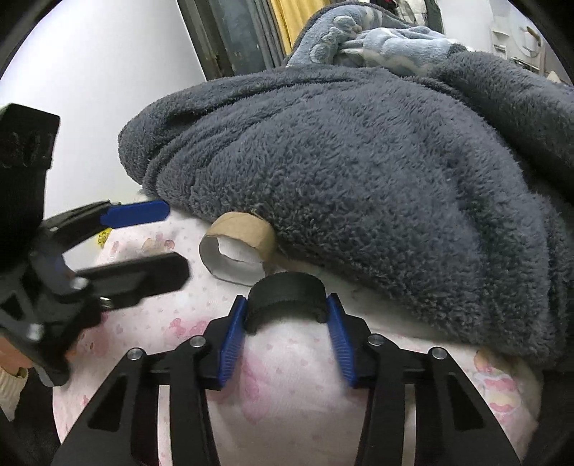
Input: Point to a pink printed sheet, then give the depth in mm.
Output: (287, 387), 90 mm
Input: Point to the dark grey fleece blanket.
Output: (359, 172)
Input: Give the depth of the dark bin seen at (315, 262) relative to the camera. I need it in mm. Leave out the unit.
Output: Dark bin not visible.
